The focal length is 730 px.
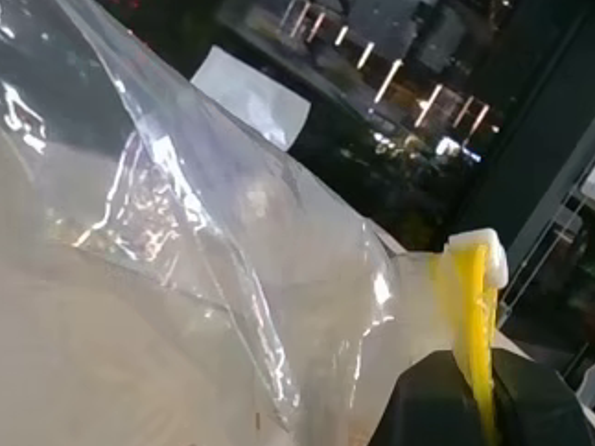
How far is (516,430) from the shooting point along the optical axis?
68 mm

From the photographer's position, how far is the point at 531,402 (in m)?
0.072

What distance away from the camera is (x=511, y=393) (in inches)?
2.90

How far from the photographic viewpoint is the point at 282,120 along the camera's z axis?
2.234 feet

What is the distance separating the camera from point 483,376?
0.079 m

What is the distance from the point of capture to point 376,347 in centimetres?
11.0

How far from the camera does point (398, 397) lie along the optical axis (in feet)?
0.247
